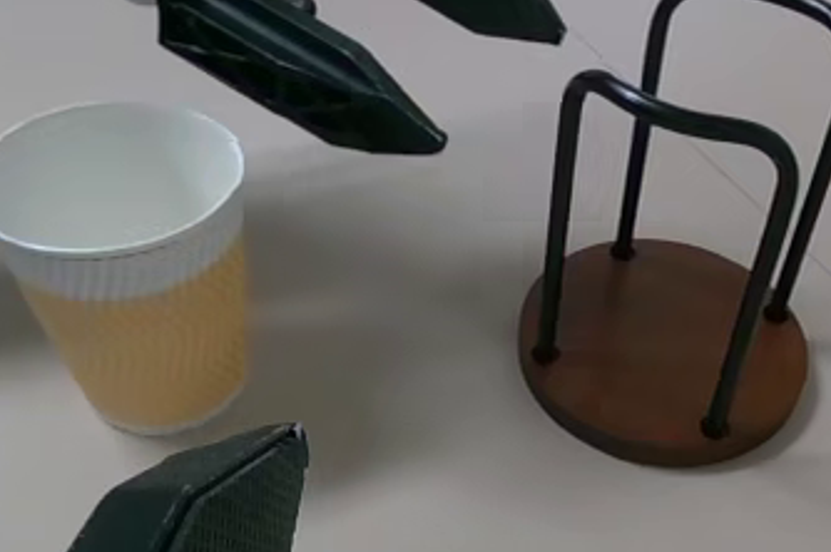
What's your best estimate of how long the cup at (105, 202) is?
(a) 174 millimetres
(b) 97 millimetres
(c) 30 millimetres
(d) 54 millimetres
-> (b)
